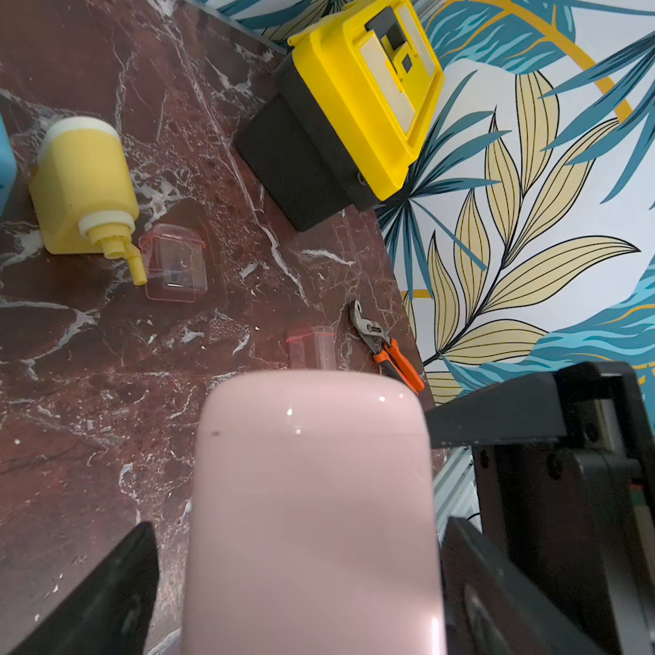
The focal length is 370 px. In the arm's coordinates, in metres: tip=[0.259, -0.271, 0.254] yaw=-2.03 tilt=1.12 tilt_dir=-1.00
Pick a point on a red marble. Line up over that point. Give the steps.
Red marble: pixel (2, 394)
Where the gripper would land: (302, 532)
Offset right in the picture ≈ -0.041 m
Offset up in the picture ≈ 0.068 m
Picture right, in the arm's axes = (cos(yaw), sin(yaw)) = (cos(-2.03), sin(-2.03)) = (-0.443, -0.896)
Picture up, in the arm's axes = (-sin(yaw), cos(yaw)) = (0.896, -0.443)
Move = offset right × picture right + offset up × picture up = -0.041 × (-0.443, -0.896) + 0.068 × (0.896, -0.443) = (0.079, 0.007) m
Target = tip + move = (0.259, -0.271) + (0.079, 0.007) = (0.338, -0.264) m
Length of the move = √(0.079² + 0.007²) = 0.079 m
Lined up before the move (within 0.02 m)? 0.079 ≥ 0.02, so no
